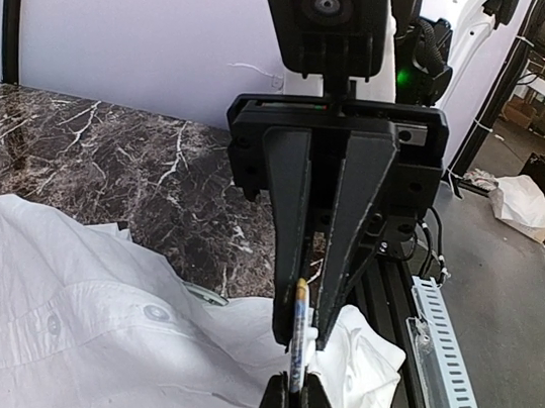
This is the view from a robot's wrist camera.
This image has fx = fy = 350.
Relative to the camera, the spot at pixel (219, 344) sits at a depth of 10.9 in.
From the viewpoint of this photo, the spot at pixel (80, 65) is 23.0 in away.
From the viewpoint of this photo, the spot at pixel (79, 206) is 14.0 in away.
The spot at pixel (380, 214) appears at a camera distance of 6.1 in.
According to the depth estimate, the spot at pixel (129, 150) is 18.5 in from the camera.
